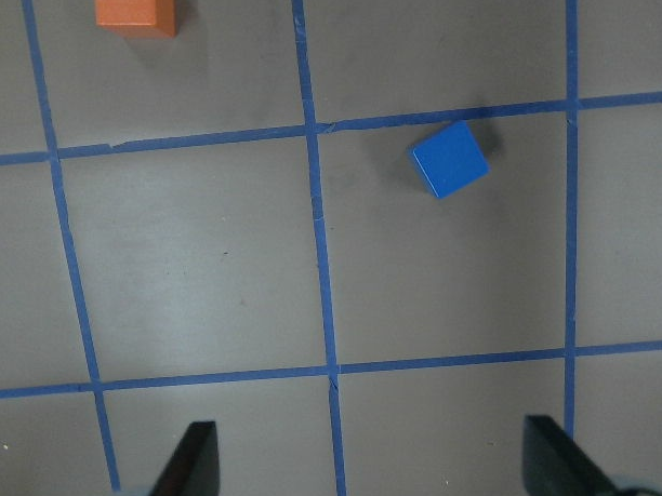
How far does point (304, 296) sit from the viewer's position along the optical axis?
19.62 inches

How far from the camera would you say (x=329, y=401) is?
0.520 m

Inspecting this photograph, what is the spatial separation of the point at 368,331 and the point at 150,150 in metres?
0.273

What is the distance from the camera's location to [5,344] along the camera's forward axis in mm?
516

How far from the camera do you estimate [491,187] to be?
47.2cm

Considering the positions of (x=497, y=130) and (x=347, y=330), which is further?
(x=347, y=330)

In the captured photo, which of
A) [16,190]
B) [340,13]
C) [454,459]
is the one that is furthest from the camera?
[454,459]

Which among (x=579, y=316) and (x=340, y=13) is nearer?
(x=340, y=13)

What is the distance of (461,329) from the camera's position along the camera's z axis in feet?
1.644

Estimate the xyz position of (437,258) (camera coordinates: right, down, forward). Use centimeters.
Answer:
(10.3, 1.0, 48.8)

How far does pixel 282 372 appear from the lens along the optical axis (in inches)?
20.28

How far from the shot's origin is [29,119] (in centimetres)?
47.0

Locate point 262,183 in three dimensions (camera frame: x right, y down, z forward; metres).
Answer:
(-0.065, -0.062, 0.477)

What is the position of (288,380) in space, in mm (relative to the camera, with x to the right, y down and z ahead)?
(-44, 137, 517)

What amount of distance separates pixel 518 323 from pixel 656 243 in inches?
5.86

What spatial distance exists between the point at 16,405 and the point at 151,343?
0.168 m

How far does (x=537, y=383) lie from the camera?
51.1 cm

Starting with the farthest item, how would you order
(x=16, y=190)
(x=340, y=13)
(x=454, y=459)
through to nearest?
1. (x=454, y=459)
2. (x=16, y=190)
3. (x=340, y=13)

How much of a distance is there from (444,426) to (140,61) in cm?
46.5

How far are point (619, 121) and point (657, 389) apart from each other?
0.273 meters

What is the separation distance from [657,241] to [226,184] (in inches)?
16.29

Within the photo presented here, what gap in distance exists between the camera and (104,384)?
1.714ft

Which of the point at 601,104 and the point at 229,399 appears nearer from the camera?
the point at 601,104
